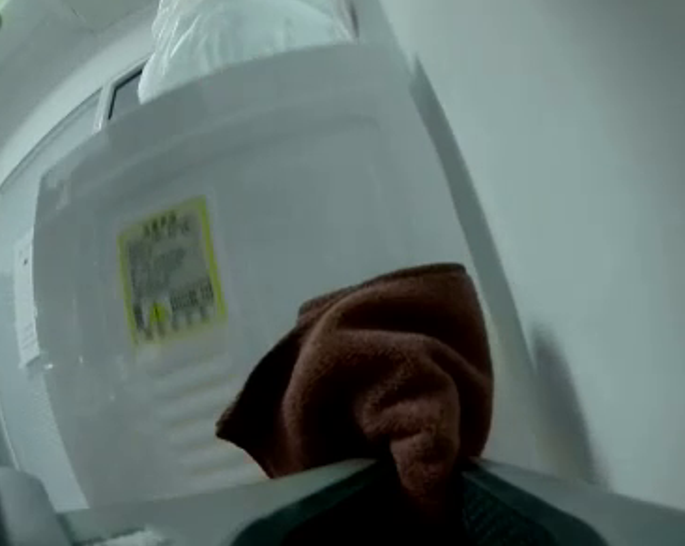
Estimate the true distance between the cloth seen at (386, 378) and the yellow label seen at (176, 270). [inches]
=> 4.3 inches or so.
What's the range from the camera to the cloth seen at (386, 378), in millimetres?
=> Somewhere near 91 millimetres.
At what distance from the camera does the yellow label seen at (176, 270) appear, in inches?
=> I'd estimate 5.2 inches.
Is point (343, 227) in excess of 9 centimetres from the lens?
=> yes
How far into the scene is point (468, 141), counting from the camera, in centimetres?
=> I'd estimate 12.5 centimetres.
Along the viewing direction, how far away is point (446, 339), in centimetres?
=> Approximately 9.5 centimetres.
